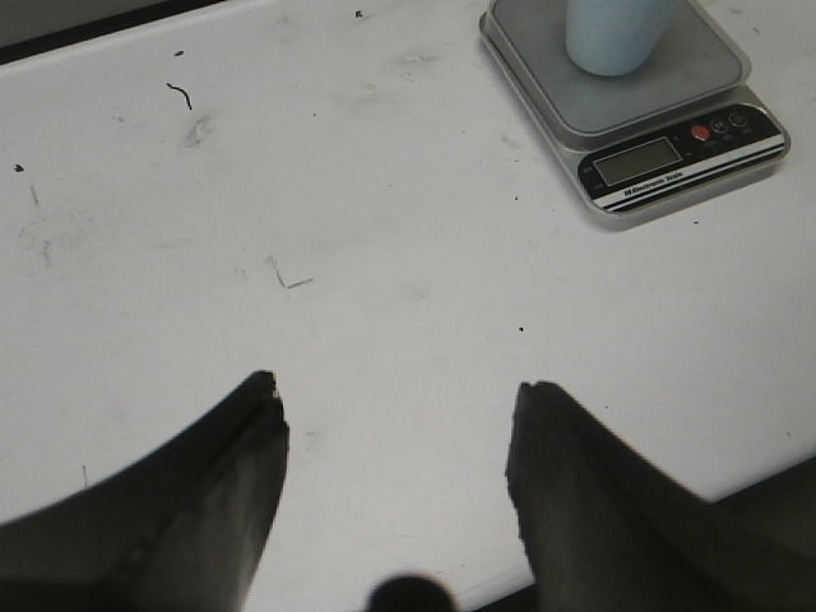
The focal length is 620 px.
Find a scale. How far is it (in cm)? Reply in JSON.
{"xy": [664, 137], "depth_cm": 41.7}
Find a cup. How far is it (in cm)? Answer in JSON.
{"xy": [613, 35], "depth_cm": 38.5}
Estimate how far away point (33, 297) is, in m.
0.402
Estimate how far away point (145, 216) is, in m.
0.429
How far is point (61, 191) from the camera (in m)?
0.441
